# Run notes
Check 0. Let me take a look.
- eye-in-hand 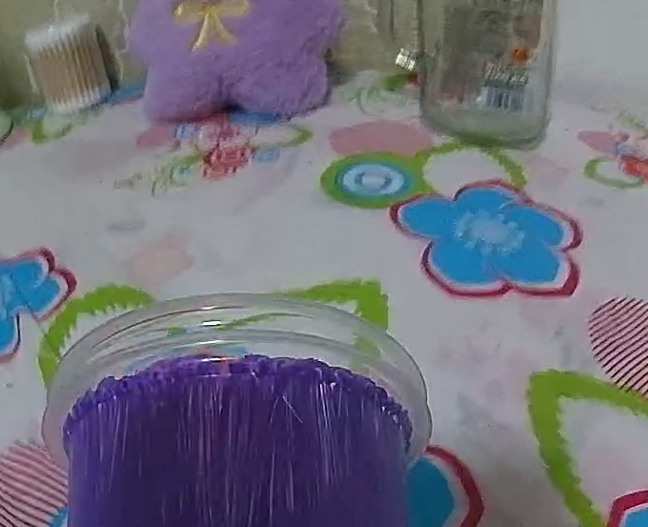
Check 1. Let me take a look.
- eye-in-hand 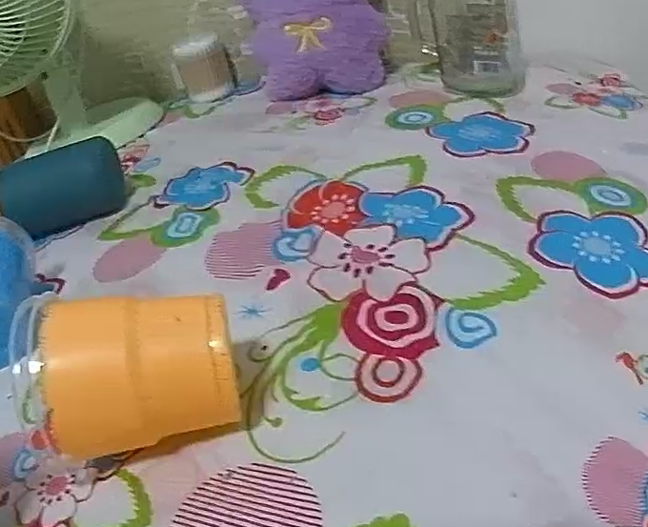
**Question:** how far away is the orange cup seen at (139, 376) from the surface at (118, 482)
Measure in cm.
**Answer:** 5.5 centimetres

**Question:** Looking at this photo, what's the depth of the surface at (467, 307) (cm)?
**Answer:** 27.4 centimetres

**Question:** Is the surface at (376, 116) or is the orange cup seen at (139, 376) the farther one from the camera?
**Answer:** the surface at (376, 116)

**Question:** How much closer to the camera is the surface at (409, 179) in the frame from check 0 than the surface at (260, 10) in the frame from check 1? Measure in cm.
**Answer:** 27.5 centimetres

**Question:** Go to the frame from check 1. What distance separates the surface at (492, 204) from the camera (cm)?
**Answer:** 35.2 centimetres

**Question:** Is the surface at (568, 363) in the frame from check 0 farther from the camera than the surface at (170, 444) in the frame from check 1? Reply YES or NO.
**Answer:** NO

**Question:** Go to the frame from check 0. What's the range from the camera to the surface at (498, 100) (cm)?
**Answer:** 30.6 centimetres

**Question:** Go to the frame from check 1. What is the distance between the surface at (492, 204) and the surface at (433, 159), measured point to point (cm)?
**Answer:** 7.8 centimetres

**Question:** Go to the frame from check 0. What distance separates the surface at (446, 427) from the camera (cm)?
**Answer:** 16.6 centimetres

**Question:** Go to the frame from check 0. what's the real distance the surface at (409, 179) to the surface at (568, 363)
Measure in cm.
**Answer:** 13.4 centimetres

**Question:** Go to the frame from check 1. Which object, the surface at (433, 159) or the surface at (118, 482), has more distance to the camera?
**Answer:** the surface at (433, 159)

